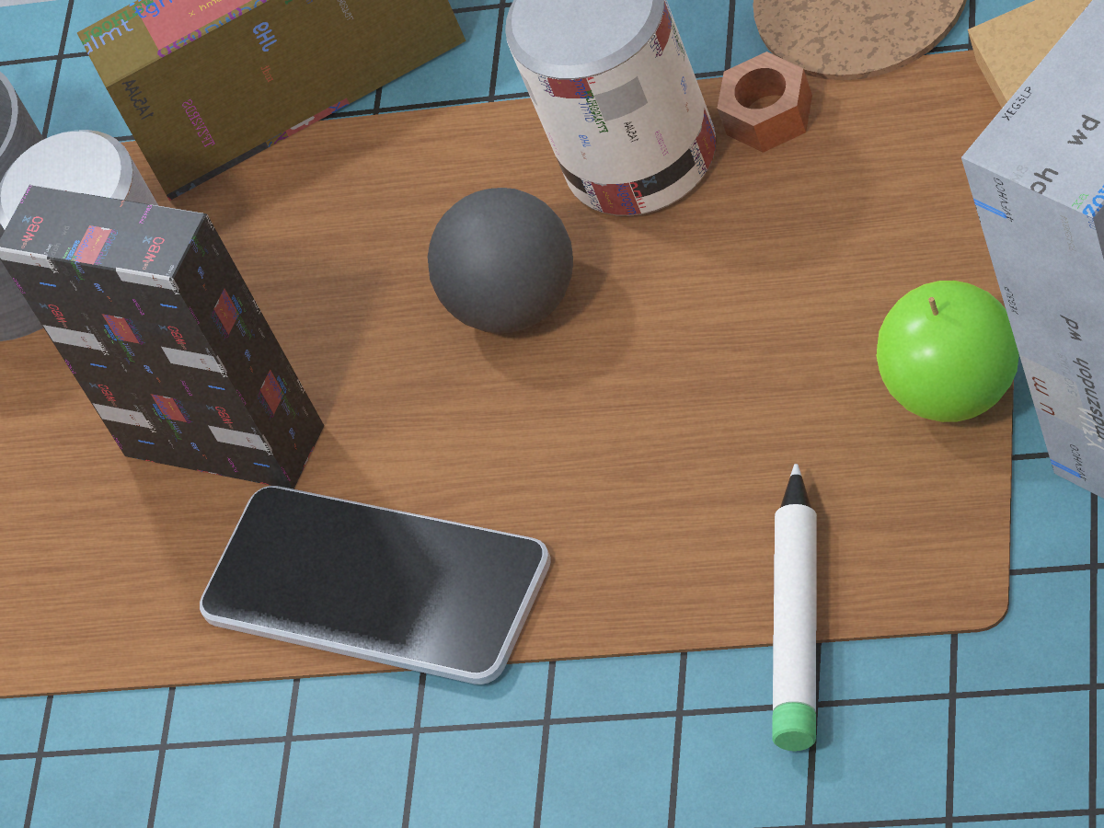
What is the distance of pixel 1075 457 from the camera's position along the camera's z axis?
163.8 cm

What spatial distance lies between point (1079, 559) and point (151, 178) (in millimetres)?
529

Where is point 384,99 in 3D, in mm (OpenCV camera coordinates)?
(-82, -154, 1896)

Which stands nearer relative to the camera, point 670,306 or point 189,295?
point 189,295

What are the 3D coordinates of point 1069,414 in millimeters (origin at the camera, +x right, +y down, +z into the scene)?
(215, 0, 1608)

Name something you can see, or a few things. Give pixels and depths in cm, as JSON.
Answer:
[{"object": "can", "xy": [615, 99], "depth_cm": 173.7}, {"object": "box", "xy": [161, 334], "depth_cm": 168.7}]

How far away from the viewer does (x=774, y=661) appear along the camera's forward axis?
1631 mm

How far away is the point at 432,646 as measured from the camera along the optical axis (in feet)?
5.541

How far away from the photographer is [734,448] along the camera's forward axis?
1.716m

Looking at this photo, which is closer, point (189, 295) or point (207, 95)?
point (189, 295)

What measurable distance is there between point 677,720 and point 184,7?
1.443 ft

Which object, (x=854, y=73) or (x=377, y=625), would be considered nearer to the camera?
(x=377, y=625)

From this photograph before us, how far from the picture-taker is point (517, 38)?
5.711 feet

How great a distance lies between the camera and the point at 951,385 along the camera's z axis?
1.653m

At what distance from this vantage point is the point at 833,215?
1.776m

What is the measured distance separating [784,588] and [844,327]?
15.0cm

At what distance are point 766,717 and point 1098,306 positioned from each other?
243mm

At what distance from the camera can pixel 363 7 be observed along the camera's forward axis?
1855mm
